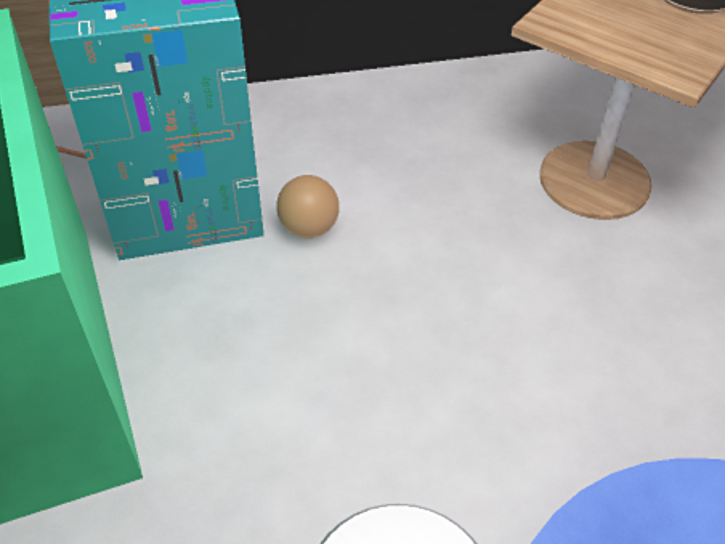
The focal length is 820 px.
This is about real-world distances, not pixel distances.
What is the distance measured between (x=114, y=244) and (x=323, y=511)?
22.9 cm

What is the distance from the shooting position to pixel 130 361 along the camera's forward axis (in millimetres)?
504

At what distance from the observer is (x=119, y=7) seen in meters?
0.453

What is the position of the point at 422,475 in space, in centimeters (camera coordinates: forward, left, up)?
(45.5, -3.3, -11.3)

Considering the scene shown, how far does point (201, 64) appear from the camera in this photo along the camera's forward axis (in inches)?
18.25

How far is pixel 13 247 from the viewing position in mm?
549

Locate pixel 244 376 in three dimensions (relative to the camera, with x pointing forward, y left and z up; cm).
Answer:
(49.8, 7.1, -6.3)

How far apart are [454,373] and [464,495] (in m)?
0.081

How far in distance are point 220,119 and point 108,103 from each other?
6.4 cm

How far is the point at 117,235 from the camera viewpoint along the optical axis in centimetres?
54.0

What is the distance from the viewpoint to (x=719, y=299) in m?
0.542

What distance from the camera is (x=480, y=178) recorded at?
2.027 ft

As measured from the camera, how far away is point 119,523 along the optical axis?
435 mm

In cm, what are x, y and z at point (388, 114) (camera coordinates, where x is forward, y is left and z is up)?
(66.7, -2.2, 12.7)

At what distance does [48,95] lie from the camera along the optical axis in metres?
1.826
